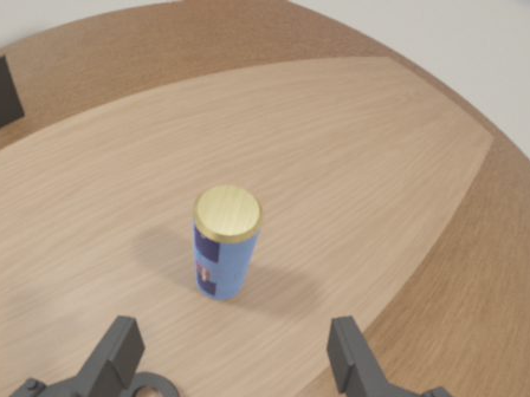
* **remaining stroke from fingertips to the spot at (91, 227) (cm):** 21.3
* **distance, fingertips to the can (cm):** 9.2
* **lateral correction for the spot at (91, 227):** left
